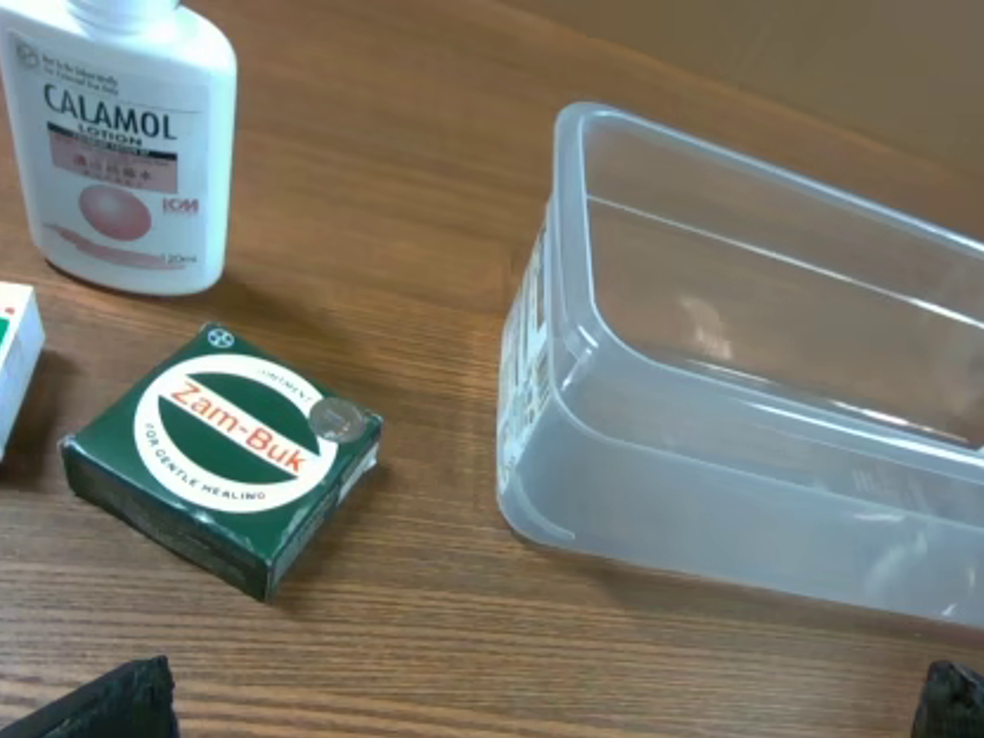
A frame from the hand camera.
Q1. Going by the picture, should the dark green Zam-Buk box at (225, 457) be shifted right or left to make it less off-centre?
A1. Right.

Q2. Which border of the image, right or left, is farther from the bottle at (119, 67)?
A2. Right.

